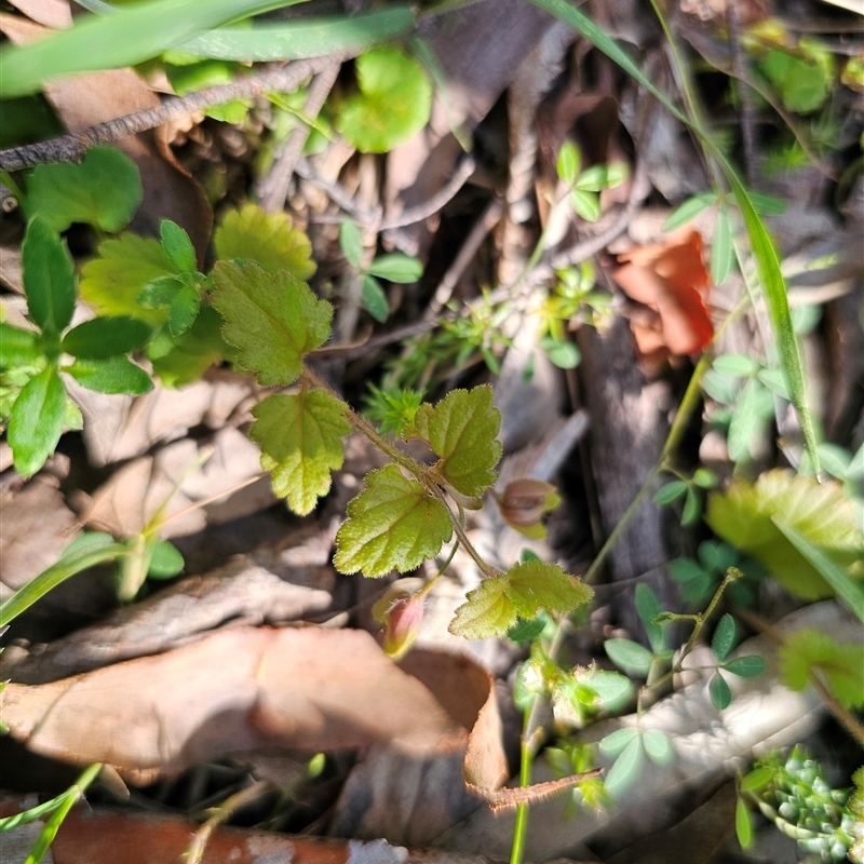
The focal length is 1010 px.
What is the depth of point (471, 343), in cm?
20.9
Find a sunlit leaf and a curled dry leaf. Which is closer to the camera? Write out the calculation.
Sunlit leaf: pixel (269, 320), depth: about 15.2 cm
Curled dry leaf: pixel (669, 296), depth: about 21.3 cm
Comparison: 15.2 < 21.3
Closer: sunlit leaf
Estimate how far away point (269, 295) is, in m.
0.152
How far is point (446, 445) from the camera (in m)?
0.156
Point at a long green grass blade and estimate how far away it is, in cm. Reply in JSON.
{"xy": [301, 37], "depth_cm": 15.8}
